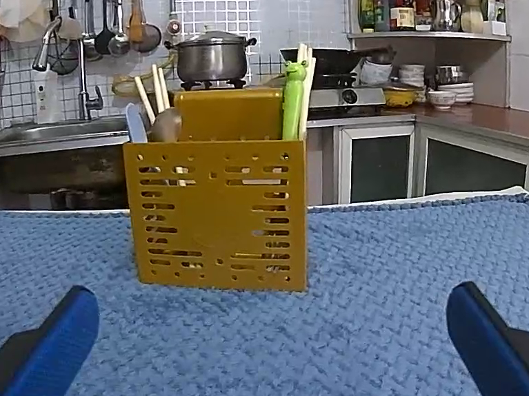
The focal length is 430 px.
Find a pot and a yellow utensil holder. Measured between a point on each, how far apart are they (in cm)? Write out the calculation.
Pot: at (213, 56), depth ≈ 136.7 cm
Yellow utensil holder: at (217, 211), depth ≈ 34.4 cm
Offset in the image plane ≈ 41.6 cm
Depth offset = 136.7 - 34.4 = 102.3 cm
Total distance = sqrt(offset in the image plane^2 + depth offset^2) = sqrt(41.6^2 + 102.3^2) = 110.4 cm
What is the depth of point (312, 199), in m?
1.45
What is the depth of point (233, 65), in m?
1.40
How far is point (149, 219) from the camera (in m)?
0.35
